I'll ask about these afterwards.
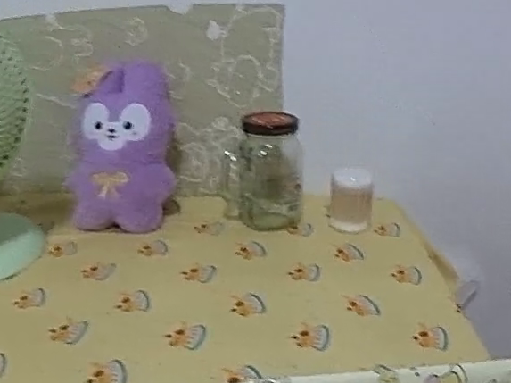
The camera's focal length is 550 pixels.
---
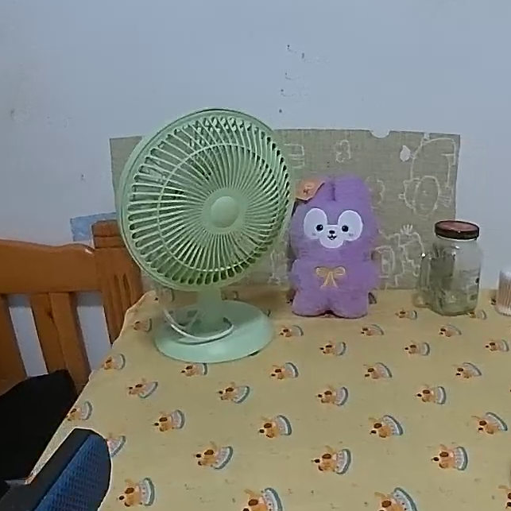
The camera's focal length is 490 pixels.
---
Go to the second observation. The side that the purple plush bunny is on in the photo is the right.
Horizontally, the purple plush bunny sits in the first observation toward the left.
